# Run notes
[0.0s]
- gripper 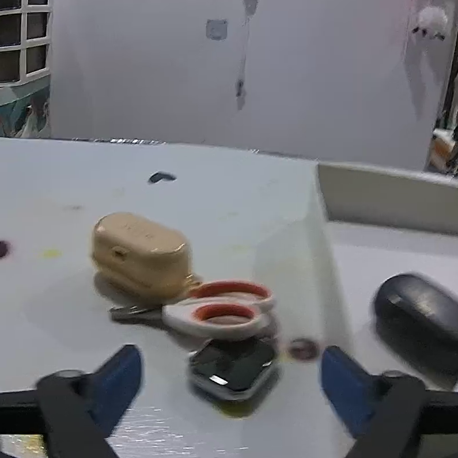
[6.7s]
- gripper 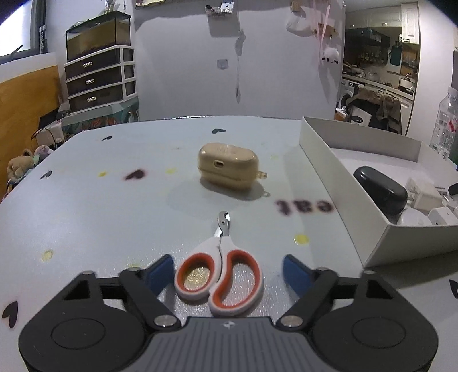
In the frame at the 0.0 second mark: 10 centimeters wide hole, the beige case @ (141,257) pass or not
yes
